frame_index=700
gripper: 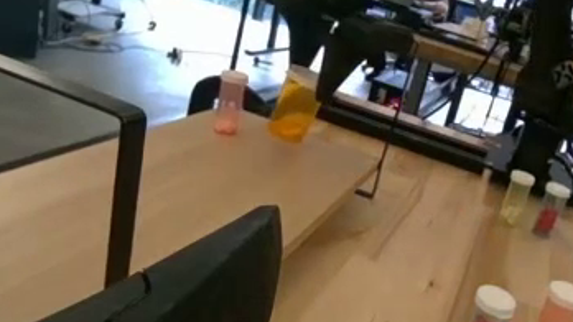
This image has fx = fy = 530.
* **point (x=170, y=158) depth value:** 48.6 centimetres
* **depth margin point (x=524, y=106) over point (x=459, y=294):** 22.3 centimetres
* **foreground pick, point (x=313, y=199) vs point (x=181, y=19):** Point (x=313, y=199)
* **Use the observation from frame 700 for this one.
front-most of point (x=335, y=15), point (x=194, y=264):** Point (x=194, y=264)
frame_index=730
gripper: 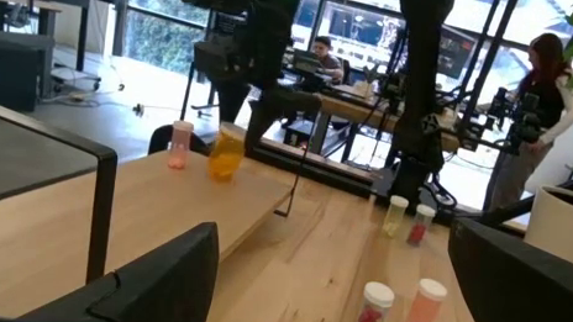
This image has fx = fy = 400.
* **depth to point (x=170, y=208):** 43.4 centimetres
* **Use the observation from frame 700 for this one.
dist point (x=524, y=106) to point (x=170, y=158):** 45.5 centimetres
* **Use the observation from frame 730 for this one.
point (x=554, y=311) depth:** 6.7 centimetres
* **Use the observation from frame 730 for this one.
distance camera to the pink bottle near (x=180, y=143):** 54.3 centimetres
